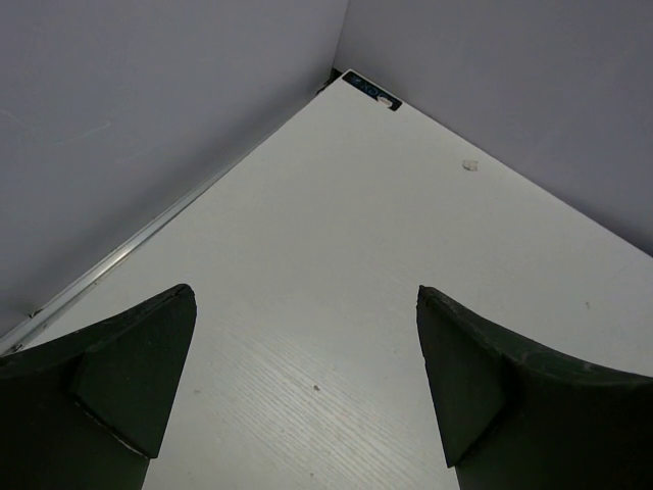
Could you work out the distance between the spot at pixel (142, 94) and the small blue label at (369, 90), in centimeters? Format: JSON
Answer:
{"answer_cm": 41.5}
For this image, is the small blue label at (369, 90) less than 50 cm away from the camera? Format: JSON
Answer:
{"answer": false}
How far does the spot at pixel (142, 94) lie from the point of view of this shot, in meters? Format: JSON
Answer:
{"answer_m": 0.396}
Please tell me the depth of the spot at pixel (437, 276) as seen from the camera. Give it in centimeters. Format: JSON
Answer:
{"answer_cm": 52.4}
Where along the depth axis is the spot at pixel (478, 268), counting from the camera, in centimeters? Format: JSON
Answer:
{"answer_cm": 54.5}
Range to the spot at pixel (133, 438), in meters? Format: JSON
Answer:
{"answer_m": 0.101}
